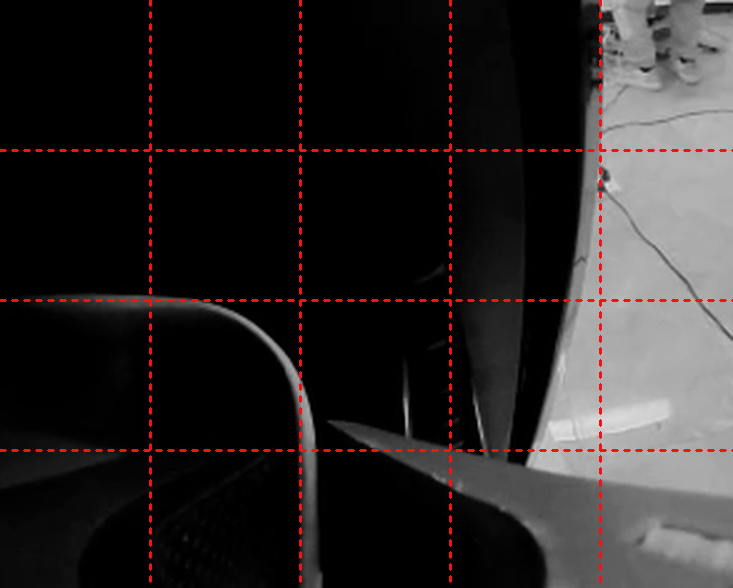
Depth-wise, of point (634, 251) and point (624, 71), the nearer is point (634, 251).
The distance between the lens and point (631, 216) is 1076 millimetres.
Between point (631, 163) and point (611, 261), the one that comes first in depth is point (611, 261).
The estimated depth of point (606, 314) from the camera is 911 millimetres.
